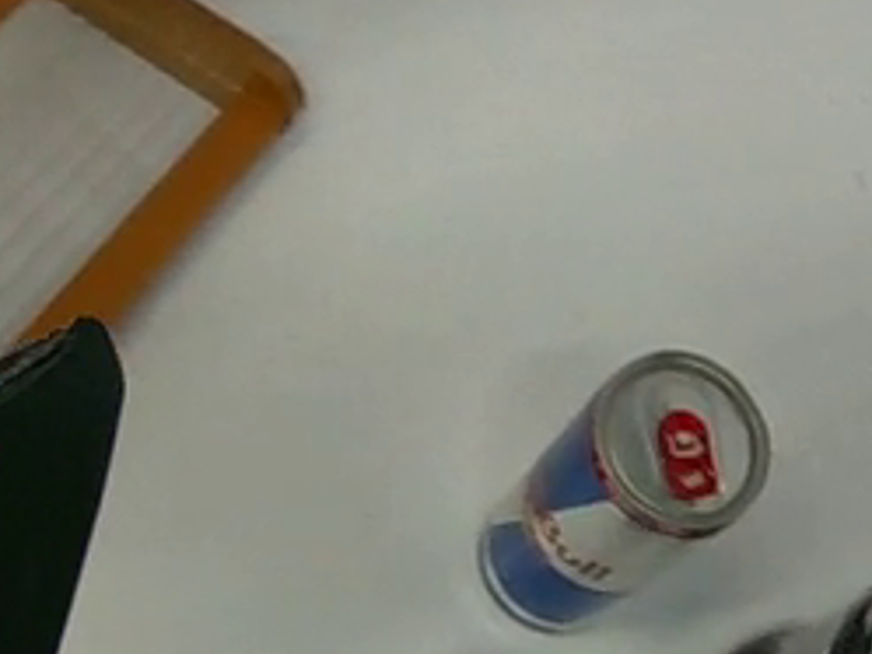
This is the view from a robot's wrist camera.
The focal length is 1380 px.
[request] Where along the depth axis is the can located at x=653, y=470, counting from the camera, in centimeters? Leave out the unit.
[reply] 37.1
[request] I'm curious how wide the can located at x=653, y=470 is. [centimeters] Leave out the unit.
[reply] 4.7
